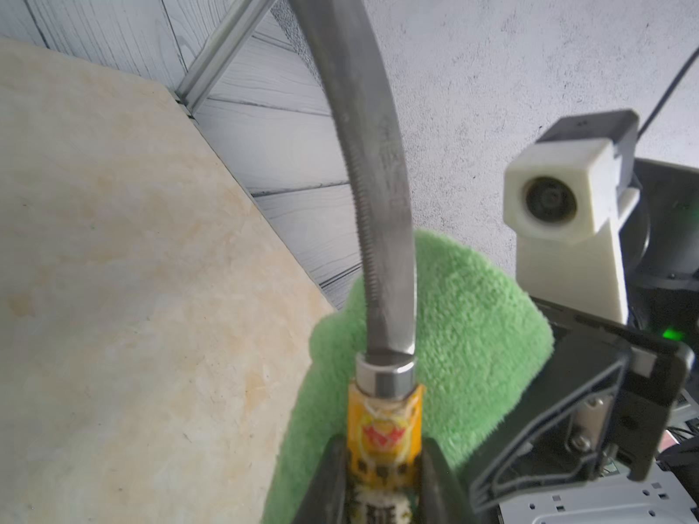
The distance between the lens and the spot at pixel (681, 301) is sixteen centimetres.
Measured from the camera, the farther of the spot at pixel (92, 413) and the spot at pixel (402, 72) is the spot at pixel (402, 72).
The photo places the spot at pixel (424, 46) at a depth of forty-seven centimetres.
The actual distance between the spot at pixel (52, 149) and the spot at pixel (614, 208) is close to forty-seven centimetres.
